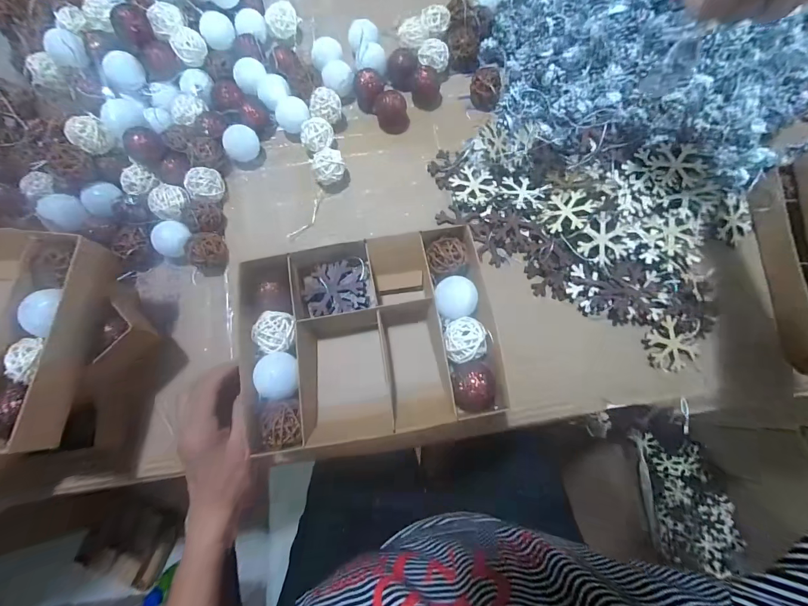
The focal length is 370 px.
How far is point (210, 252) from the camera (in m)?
0.376
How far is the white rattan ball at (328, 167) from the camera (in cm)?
42.1
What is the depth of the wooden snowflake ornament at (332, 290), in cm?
33.8
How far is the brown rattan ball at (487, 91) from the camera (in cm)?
45.1
